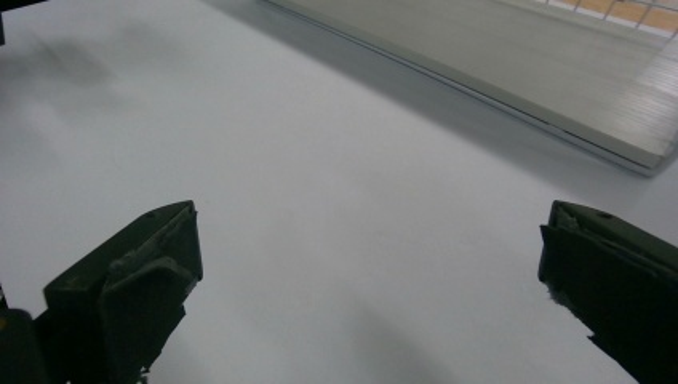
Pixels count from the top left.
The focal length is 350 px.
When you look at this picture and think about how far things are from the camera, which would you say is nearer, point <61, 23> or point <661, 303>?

point <661, 303>

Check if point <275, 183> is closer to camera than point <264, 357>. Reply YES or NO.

NO

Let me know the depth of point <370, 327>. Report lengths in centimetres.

approx. 15.7 cm

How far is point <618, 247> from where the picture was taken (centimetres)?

approx. 6.8 cm

